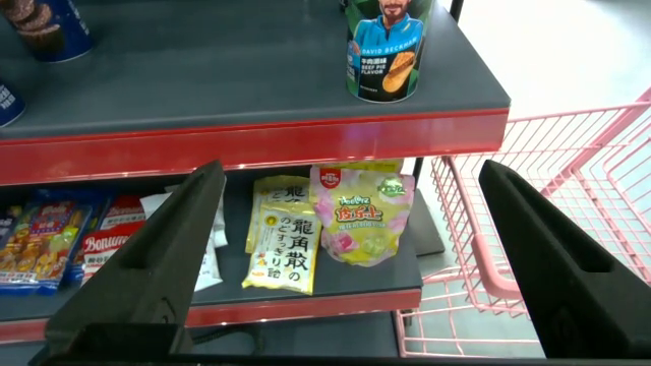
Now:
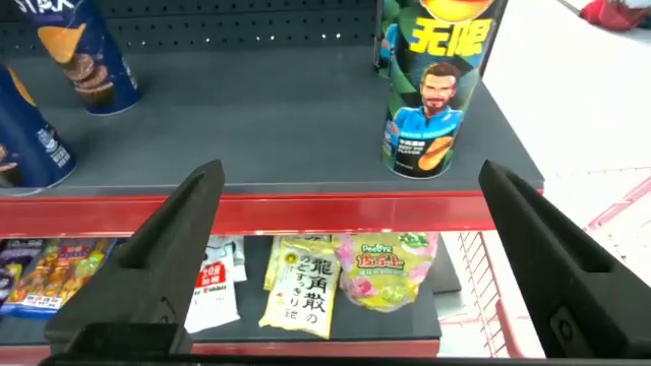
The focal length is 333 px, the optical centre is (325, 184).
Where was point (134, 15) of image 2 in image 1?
out of view
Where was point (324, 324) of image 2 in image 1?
[307, 281]
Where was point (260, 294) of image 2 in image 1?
[242, 254]
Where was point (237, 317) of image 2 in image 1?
[220, 280]
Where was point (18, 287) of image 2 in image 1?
out of view
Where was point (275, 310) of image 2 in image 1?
[257, 271]
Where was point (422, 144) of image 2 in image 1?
[384, 61]
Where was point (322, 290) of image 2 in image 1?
[304, 249]
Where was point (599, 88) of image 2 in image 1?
[573, 51]
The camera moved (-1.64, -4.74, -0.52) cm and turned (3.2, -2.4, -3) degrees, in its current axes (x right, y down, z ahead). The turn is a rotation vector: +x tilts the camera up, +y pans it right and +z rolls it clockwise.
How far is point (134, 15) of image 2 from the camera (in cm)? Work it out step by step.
In image 1: out of view, so can't triangulate
Estimated depth ≈ 46.9 cm
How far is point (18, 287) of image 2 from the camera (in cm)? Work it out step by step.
In image 1: out of view, so can't triangulate
Estimated depth ≈ 65.7 cm
